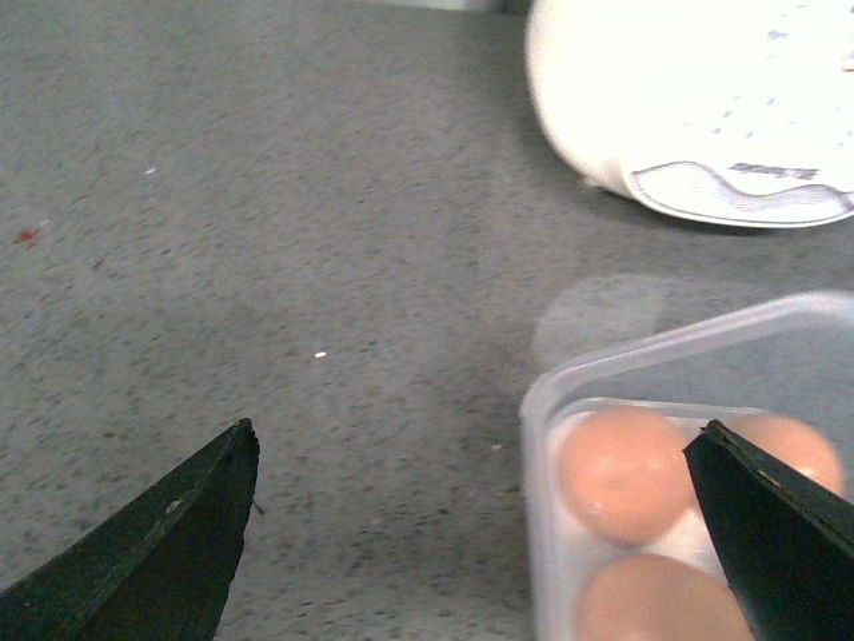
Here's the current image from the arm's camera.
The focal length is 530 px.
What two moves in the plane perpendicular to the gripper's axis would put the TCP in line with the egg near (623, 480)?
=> right: 5.0 centimeters; down: 4.8 centimeters
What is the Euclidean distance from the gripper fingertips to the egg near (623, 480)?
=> 7.8 centimeters
